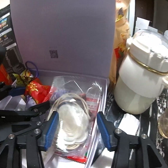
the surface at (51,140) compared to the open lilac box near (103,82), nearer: The surface at (51,140)
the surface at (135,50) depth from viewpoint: 11.2 centimetres
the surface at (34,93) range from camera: 14.7 centimetres
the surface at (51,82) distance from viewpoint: 22.3 centimetres
